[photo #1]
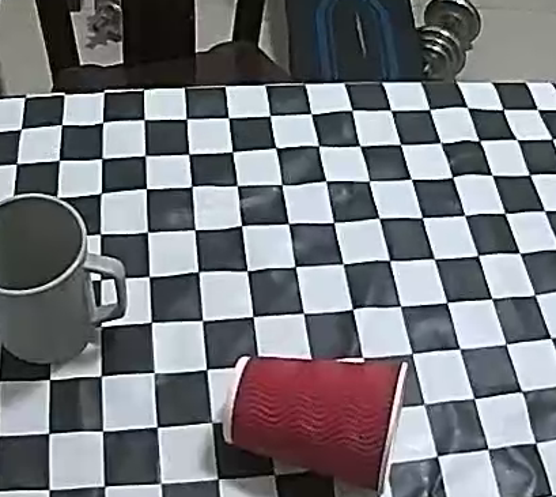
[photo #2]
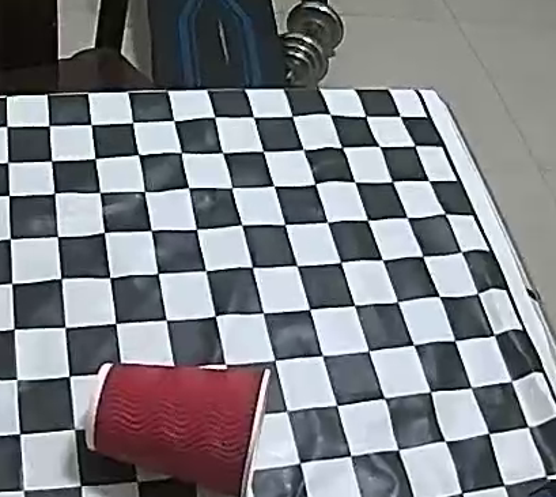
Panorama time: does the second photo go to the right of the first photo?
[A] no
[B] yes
[B] yes
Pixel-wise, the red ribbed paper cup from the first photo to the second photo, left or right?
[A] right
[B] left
[B] left
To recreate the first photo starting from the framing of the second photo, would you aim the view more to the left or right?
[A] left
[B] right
[A] left
